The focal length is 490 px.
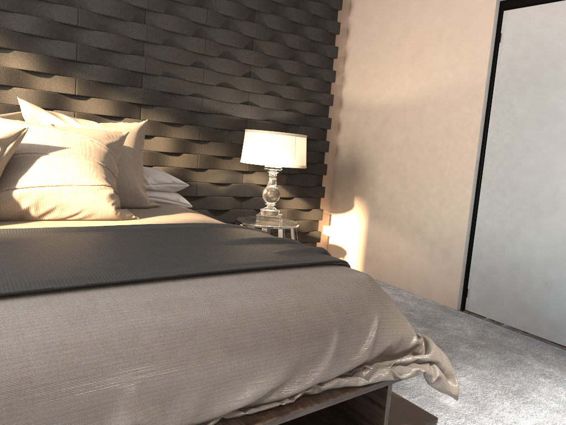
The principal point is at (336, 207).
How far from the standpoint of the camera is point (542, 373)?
2.47 m

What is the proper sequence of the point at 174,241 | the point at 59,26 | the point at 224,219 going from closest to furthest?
the point at 174,241 → the point at 59,26 → the point at 224,219

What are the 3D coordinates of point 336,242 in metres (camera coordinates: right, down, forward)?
(0.00, 0.31, 4.40)

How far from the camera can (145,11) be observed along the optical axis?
312cm

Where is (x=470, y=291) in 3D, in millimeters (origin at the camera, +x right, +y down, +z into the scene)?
(933, 582, 3383)

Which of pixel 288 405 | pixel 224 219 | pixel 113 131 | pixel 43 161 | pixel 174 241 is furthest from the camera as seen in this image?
pixel 224 219

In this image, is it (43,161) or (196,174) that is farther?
(196,174)

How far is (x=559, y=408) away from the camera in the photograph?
2.13 meters

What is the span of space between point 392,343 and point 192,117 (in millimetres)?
2369

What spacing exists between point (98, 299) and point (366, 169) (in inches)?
119

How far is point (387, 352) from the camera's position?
173cm

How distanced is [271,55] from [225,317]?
282 cm

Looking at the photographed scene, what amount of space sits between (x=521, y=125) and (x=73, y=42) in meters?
2.78

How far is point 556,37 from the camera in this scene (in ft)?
9.58

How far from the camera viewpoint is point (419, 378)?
2279mm

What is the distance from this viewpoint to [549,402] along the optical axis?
2.17 m

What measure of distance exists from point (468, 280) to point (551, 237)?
67 cm

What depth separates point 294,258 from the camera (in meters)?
1.80

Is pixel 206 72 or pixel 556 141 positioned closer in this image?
pixel 556 141

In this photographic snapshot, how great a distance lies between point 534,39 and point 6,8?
3036 millimetres

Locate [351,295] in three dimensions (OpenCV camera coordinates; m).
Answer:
(0.05, 0.31, 1.69)

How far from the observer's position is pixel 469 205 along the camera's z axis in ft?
10.9

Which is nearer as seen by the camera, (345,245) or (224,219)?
(224,219)
